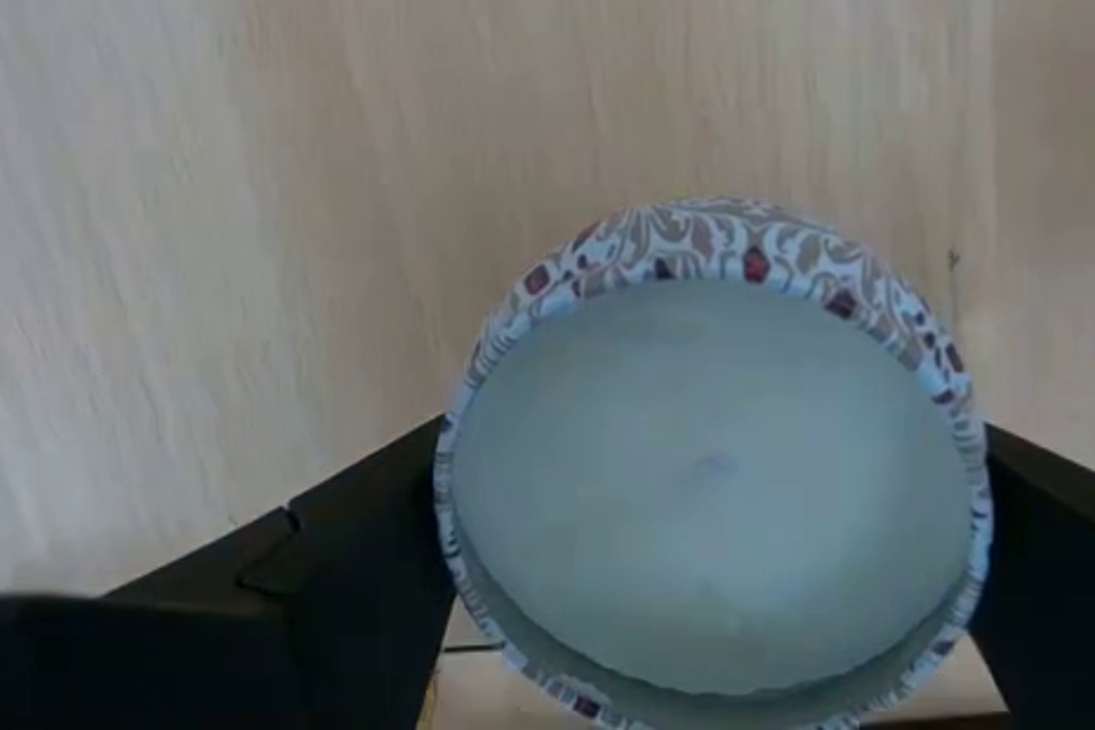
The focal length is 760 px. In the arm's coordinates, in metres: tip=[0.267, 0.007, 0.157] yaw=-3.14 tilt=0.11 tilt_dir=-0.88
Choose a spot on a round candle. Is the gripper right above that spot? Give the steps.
Round candle: at (717, 490)
Spot straight below the gripper: (691, 440)
Error right in the picture ≈ 0.003 m
Error up in the picture ≈ 0.001 m
Picture right, in the arm's axes = (cos(yaw), sin(yaw)) = (cos(-3.14), sin(-3.14)) = (-1.000, -0.002)
Picture up, in the arm's axes = (-sin(yaw), cos(yaw)) = (0.002, -1.000)
Move = error right × picture right + error up × picture up = 0.003 × (-1.000, -0.002) + 0.001 × (0.002, -1.000) = (-0.003, -0.001) m
New position = tip + move = (0.267, 0.007) + (-0.003, -0.001) = (0.264, 0.006) m
Length of the move = √((-0.003)² + (-0.001)²) = 0.003 m
Lined up (within 0.02 m)? 0.003 < 0.02, so yes
